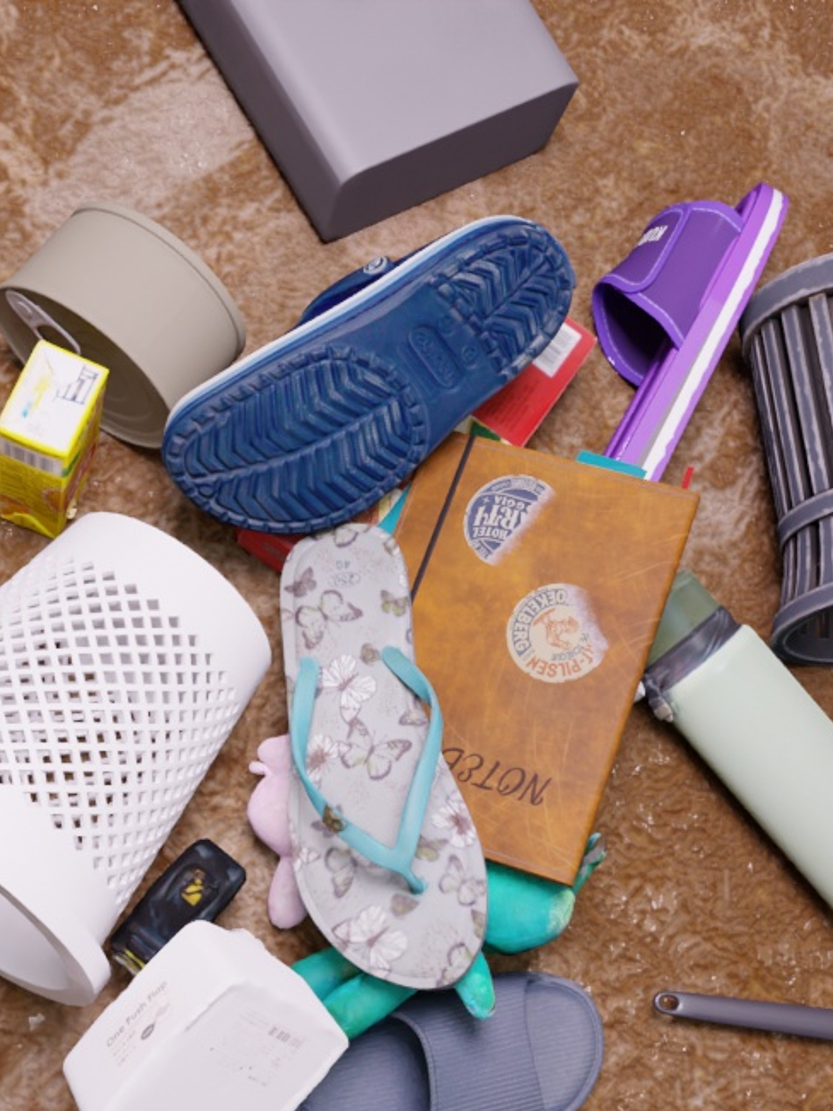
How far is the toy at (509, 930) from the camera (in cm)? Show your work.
Edge pixels: (315, 994), (605, 848)
Real size ≈ 17.7 cm
Size in the image = sqrt((605 - 315)^2 + (994 - 848)^2) = 325 px
Focal length ≈ 1570 px
Depth = focal length * real size / size in the image = 1570 * 17.7 / 325 = 85.5 cm
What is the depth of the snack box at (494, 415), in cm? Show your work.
Edge pixels: (253, 556), (597, 338)
Real size ≈ 25.1 cm
Size in the image = sqrt((597 - 253)^2 + (556 - 338)^2) = 407 px
Depth = focal length * real size / size in the image = 1570 * 25.1 / 407 = 96.8 cm
